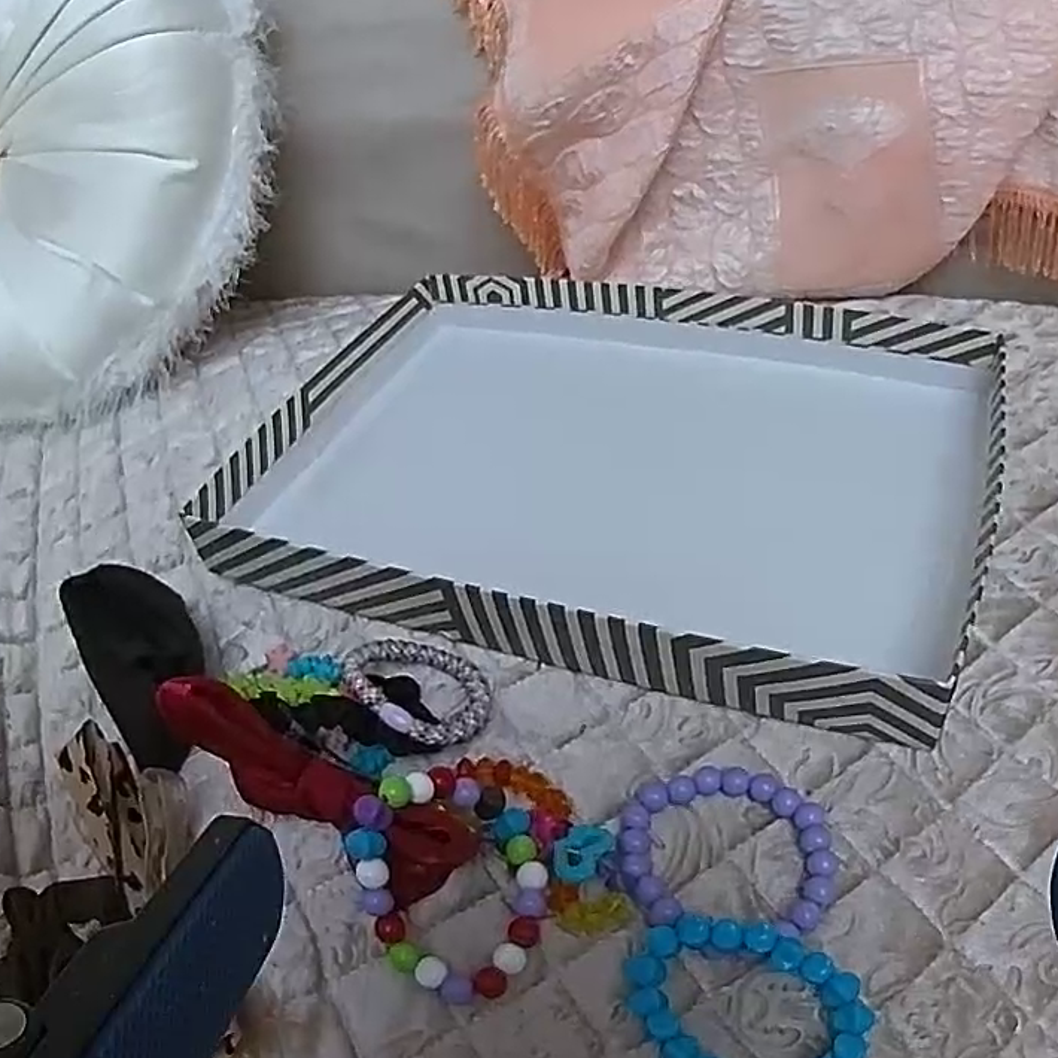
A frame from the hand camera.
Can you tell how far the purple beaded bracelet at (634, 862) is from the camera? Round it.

Its depth is about 11 inches.

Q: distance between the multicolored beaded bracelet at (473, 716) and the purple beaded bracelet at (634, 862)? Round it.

Estimated: 3 inches.

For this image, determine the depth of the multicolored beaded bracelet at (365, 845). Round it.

Its depth is about 9 inches.

